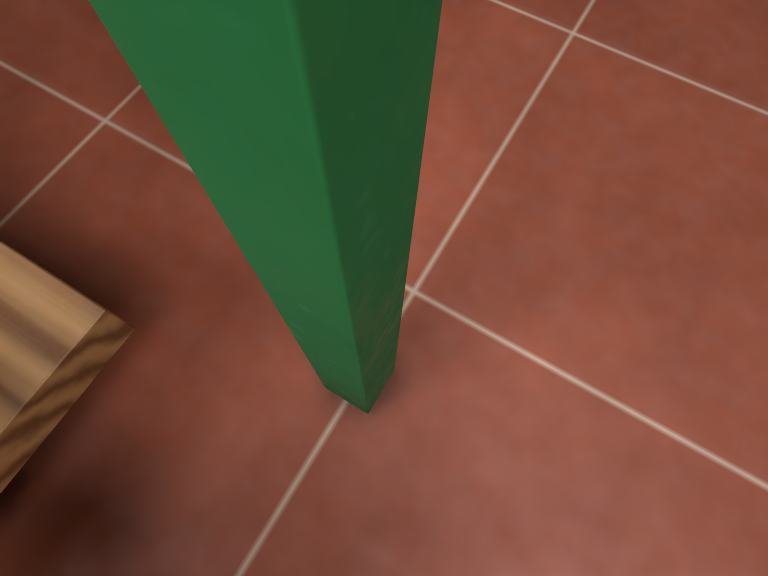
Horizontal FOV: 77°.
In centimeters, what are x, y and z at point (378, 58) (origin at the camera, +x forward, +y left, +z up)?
(13.0, 0.1, 6.1)

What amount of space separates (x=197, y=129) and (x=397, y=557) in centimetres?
57.4

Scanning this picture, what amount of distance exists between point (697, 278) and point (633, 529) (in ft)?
1.216

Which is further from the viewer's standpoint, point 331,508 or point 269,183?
point 331,508

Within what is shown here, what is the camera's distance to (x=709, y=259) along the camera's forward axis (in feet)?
2.398

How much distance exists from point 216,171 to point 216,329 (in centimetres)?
54.6

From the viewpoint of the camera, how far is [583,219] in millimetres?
754

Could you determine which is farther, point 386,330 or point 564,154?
point 564,154

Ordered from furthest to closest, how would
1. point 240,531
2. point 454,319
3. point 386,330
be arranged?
point 454,319
point 240,531
point 386,330

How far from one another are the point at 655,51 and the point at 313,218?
3.201 ft

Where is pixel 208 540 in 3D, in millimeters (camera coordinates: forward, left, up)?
(588, 213, -307)

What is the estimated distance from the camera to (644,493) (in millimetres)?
611

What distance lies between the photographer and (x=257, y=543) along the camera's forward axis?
58.7 centimetres

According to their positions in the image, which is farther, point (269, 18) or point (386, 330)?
point (386, 330)

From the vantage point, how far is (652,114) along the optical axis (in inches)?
32.70

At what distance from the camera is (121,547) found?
58.5 cm

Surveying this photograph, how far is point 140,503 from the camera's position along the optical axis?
602 mm

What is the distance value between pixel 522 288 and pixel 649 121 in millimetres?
395

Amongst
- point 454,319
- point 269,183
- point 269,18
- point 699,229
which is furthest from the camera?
point 699,229

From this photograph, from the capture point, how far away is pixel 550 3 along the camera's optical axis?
3.040 feet

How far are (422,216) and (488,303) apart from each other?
170 millimetres

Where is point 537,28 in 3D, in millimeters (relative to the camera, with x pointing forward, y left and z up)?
(902, -286, 484)

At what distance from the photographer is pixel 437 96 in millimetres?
842
